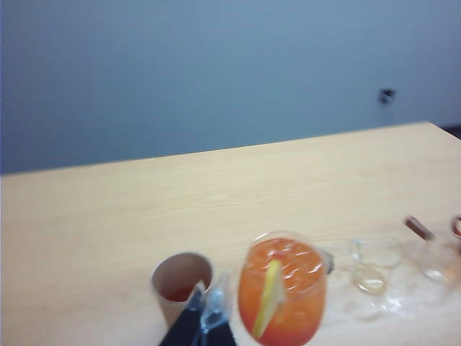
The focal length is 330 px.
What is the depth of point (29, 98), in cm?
158.1
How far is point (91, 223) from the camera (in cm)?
59.5
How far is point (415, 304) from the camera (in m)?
0.463
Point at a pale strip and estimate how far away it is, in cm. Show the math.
Pixel: (271, 299)
Edge pixels: (260, 298), (282, 304)
Size in pixels = √((282 - 260)² + (304 - 298)²) = 23 px
Real size ≈ 1.8 cm
Distance from the camera = focal length · real size / size in pixels = 330 · 1.8 / 23 = 25.8 cm
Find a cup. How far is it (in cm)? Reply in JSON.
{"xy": [176, 277], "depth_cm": 42.1}
